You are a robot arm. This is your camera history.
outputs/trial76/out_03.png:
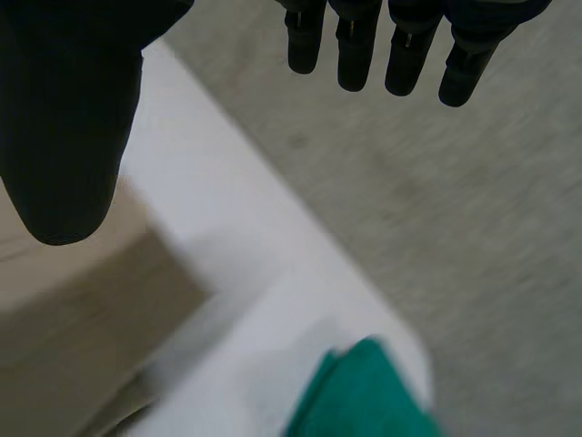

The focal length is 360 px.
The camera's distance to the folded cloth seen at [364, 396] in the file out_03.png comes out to 30.0 centimetres.
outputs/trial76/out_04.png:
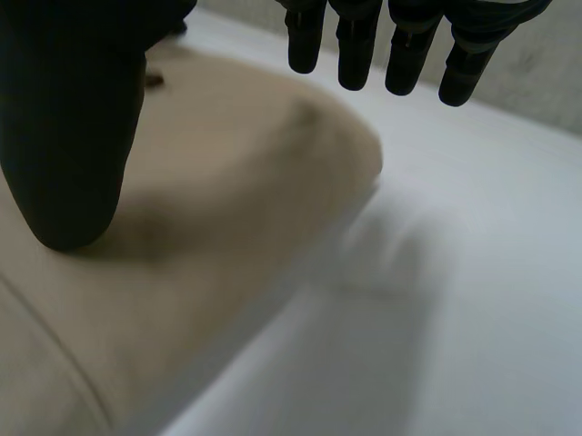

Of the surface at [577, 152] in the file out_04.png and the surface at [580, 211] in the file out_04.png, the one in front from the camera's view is the surface at [580, 211] in the file out_04.png.
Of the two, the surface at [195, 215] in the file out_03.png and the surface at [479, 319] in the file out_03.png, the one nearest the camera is the surface at [195, 215] in the file out_03.png.
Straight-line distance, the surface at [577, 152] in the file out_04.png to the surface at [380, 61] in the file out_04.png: 33.5 centimetres.
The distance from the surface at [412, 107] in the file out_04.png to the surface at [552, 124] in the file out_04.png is 23.1 centimetres.
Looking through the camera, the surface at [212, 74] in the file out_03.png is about 66.8 centimetres away.
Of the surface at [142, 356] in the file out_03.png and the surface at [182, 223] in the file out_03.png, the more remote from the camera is the surface at [182, 223] in the file out_03.png.
